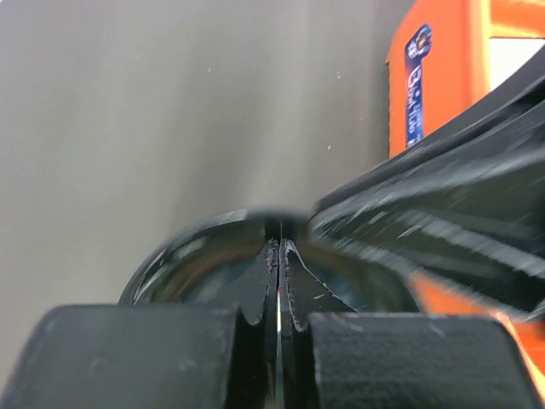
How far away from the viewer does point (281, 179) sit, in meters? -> 0.340 m or so.
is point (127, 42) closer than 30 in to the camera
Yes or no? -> Yes
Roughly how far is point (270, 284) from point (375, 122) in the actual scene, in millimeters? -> roughly 317 mm
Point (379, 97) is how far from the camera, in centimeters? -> Approximately 37.4 cm.
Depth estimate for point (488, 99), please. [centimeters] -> About 10.2 cm.
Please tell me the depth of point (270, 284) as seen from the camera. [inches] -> Looks like 3.7 in.
